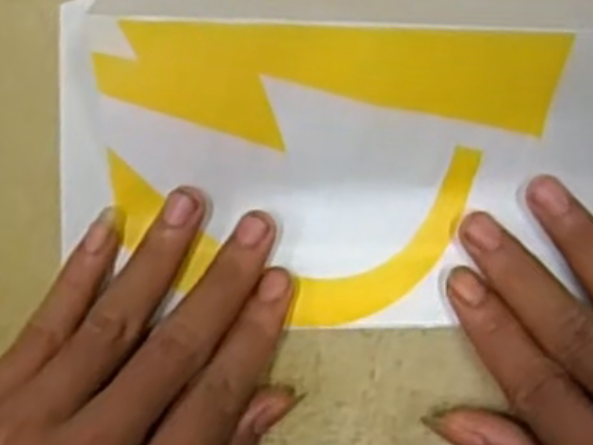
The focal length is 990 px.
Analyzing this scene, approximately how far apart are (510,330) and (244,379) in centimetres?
8.5

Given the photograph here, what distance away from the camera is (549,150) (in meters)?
0.313

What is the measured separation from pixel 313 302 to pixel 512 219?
0.071 m

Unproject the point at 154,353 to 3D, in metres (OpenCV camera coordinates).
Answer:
(-0.042, 0.038, 0.297)

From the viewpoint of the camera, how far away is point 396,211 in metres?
0.324

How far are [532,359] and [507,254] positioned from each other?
33mm

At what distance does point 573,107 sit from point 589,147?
17 millimetres

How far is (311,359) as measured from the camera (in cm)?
33.0

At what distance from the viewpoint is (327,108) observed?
0.965 feet

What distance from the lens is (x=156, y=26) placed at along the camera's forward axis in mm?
274

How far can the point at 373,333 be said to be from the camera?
1.081 ft

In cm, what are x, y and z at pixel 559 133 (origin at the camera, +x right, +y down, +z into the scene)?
(8.4, -2.8, 30.8)

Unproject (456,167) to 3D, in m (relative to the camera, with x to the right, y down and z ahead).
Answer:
(0.052, -0.018, 0.317)

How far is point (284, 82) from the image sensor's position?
28.8 cm

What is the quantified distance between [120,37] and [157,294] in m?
0.082

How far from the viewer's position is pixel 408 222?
0.325m

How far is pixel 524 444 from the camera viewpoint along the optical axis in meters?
0.312

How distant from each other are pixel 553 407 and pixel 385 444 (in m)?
0.060
